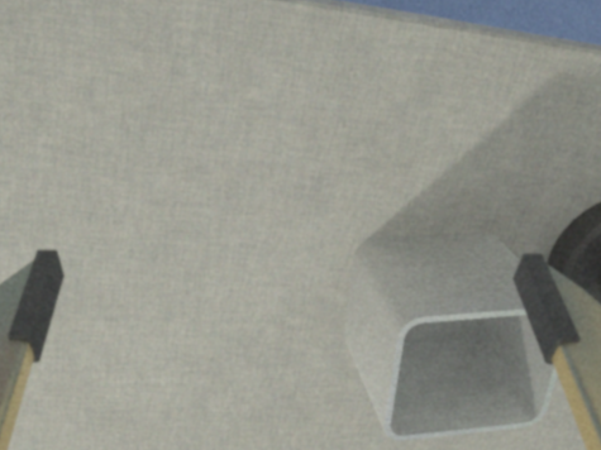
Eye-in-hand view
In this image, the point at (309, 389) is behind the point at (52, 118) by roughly 12.2cm.
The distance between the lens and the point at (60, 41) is 30.3cm.
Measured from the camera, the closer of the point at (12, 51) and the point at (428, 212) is the point at (12, 51).
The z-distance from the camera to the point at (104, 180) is 34.1cm.
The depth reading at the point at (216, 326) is 40.1cm.
